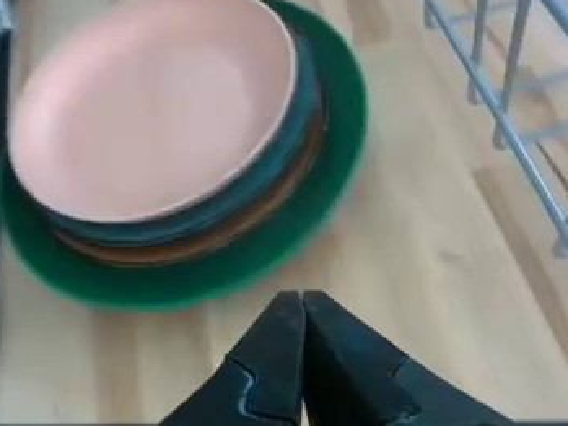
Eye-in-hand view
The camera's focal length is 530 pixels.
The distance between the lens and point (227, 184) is 294 mm.
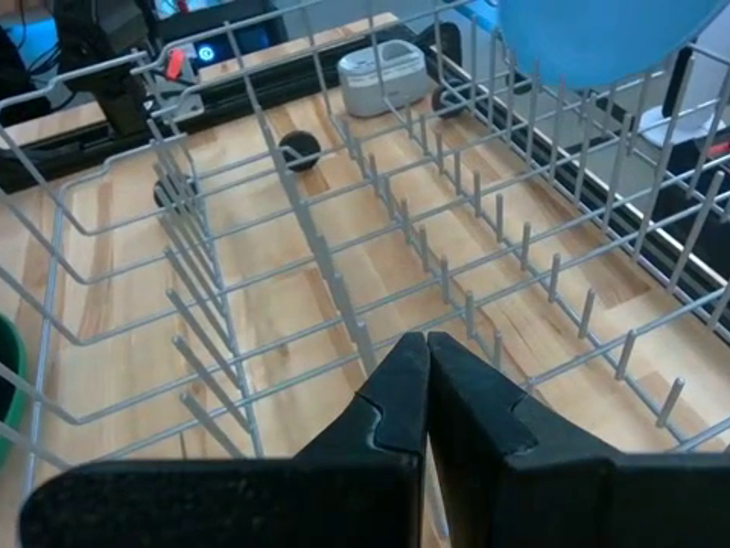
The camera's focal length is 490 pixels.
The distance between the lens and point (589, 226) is 401 mm.
